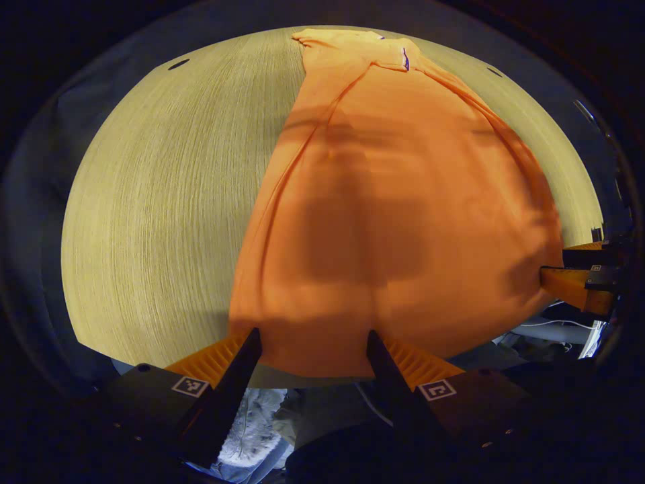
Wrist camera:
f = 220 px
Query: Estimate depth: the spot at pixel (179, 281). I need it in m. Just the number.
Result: 0.13
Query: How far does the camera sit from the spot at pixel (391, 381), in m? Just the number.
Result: 0.08
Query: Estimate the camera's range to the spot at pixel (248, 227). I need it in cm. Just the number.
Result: 14
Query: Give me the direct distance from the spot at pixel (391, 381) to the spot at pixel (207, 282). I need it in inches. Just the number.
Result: 5
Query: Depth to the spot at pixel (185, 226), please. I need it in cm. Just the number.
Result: 14
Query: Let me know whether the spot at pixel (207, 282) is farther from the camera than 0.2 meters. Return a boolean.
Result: false
